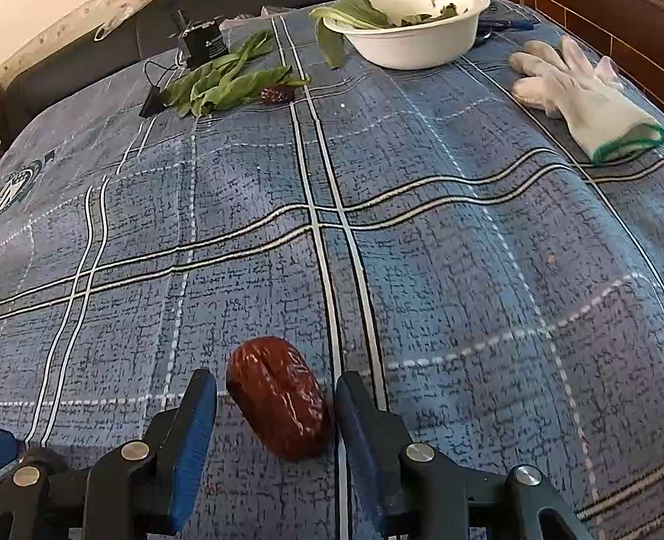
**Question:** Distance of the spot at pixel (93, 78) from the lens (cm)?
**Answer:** The depth is 108.1 centimeters.

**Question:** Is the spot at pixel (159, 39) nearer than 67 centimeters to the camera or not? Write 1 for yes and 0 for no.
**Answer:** 0

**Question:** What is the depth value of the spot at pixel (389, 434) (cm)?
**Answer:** Its depth is about 8.6 centimeters.

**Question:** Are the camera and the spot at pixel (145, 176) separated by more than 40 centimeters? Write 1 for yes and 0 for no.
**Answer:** 0

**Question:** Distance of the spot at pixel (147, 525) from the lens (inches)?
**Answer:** Roughly 2.2 inches from the viewpoint.

